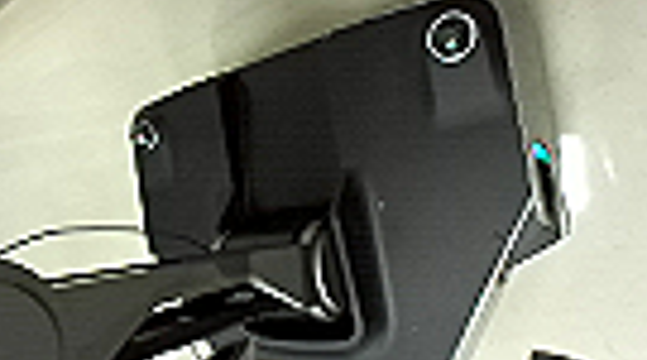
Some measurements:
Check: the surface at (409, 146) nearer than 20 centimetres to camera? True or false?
False.
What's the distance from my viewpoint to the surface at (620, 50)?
64.6 centimetres or so.
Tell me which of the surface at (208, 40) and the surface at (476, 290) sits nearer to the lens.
the surface at (476, 290)
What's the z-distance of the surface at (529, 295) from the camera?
Depth: 76.5 centimetres.
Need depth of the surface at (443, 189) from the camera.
Maybe 51.3 centimetres.
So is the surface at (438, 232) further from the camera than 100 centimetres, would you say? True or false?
False.
